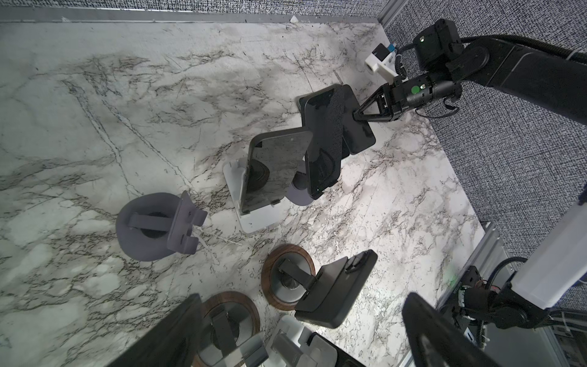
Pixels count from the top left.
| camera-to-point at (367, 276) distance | 7 inches |
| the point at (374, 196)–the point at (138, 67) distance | 19 inches |
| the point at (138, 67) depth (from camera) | 12 inches |
